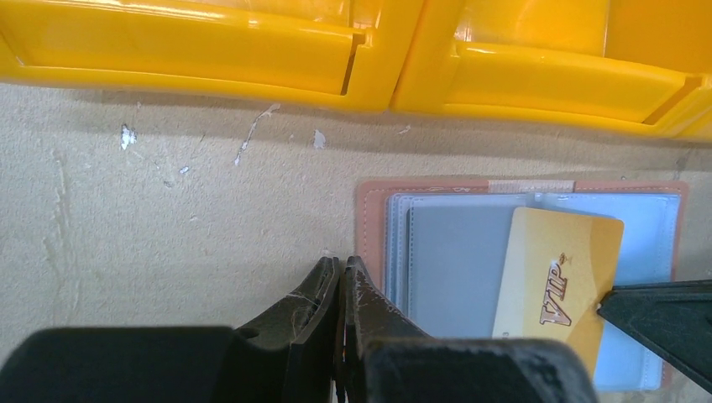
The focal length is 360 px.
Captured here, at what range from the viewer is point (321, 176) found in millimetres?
148

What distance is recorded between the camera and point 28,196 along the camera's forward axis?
0.128 m

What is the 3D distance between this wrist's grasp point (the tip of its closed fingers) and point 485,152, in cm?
8.1

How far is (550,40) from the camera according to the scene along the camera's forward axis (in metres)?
0.161

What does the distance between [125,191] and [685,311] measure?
22.6cm

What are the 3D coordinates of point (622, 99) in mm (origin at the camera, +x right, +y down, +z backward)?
(95, -38, -130)

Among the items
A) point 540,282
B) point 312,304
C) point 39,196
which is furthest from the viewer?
point 540,282

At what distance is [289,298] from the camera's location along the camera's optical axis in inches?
3.81

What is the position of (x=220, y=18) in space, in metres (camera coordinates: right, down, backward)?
(-0.037, -0.049, -0.095)

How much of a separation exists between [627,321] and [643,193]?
6.2cm

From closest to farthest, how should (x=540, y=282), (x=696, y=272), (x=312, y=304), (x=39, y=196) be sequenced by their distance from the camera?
(x=312, y=304), (x=39, y=196), (x=540, y=282), (x=696, y=272)

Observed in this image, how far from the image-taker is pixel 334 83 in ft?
0.368

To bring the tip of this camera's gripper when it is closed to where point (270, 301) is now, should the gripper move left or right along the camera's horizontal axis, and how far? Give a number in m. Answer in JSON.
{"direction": "left", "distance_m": 0.030}

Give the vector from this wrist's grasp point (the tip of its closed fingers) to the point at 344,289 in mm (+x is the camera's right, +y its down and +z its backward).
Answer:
(3, 0, 42)

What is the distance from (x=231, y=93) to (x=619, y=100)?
0.135 metres

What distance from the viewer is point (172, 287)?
14.0 cm

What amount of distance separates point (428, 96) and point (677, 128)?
0.105 meters

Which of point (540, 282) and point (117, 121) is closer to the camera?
point (117, 121)

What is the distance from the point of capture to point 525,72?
0.116 metres

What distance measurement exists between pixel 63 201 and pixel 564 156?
0.691 ft

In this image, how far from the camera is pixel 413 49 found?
0.335 feet

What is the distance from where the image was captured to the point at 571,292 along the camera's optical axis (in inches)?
6.32

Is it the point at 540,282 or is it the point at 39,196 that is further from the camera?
the point at 540,282

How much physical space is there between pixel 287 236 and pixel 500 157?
0.332 ft

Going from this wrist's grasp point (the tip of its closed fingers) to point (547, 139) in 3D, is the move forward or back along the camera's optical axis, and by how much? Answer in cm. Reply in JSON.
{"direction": "forward", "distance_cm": 2.0}

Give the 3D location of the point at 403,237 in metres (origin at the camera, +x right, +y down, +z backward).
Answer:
(0.018, 0.014, -0.156)

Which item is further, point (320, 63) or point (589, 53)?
point (589, 53)
